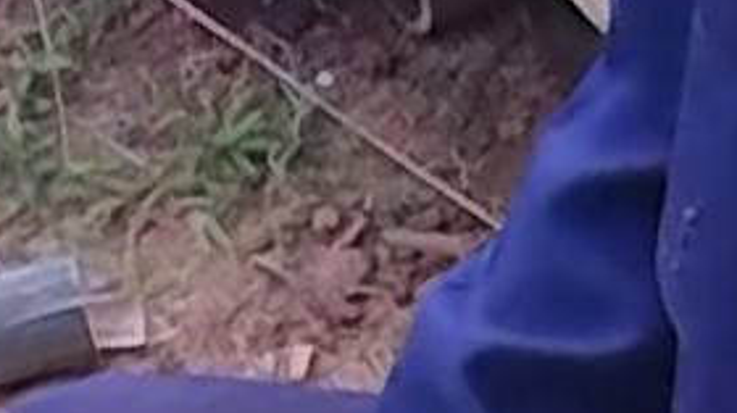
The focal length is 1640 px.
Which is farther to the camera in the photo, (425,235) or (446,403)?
(425,235)

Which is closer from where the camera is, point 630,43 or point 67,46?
point 630,43

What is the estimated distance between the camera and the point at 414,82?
1084mm

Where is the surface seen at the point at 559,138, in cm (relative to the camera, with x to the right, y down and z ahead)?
(5.2, -1.9, 45.9)

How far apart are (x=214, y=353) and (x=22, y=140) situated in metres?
0.21

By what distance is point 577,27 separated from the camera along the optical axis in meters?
1.10

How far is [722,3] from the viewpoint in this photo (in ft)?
1.04

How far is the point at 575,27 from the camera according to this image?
1104 mm

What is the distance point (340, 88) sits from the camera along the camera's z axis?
107.9 centimetres

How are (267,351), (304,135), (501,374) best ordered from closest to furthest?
(501,374) → (267,351) → (304,135)

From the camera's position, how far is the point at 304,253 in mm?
994

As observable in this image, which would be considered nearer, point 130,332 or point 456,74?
point 130,332

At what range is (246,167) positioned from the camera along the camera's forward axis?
1.03 metres

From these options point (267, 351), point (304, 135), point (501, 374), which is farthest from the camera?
point (304, 135)

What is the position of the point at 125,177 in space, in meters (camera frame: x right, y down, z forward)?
(-0.154, -0.018, 1.029)

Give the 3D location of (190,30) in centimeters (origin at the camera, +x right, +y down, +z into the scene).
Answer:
(-12.1, -12.0, 111.3)

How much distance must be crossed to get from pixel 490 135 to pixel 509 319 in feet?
2.09

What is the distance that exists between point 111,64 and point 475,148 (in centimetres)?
25.3

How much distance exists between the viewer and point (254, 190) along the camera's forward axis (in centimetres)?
102.6

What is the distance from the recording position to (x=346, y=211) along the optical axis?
1.01 m

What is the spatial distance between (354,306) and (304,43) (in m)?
0.22

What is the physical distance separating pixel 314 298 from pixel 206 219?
89 millimetres
